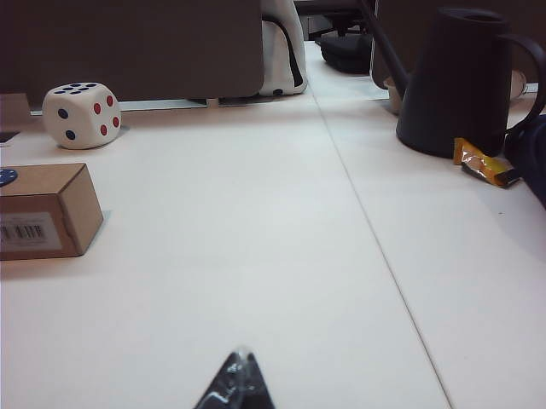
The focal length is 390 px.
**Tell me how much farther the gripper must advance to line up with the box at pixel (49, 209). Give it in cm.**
About 21.9 cm

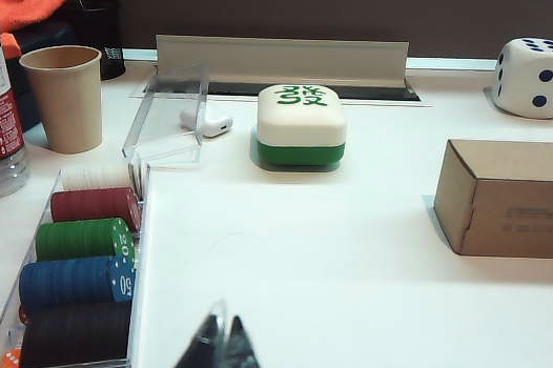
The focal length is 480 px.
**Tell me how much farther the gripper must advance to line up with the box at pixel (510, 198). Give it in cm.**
About 21.7 cm

